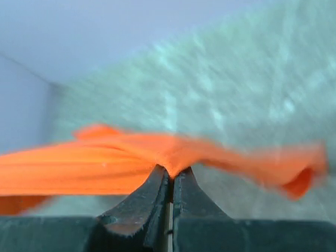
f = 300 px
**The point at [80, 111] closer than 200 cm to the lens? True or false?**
true

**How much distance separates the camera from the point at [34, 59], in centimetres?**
93.5 cm

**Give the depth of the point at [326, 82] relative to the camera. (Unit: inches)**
19.9 in

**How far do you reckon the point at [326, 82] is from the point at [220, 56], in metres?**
0.239 m

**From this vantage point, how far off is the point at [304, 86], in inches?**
20.7 in

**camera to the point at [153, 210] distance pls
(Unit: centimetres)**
8.3 cm

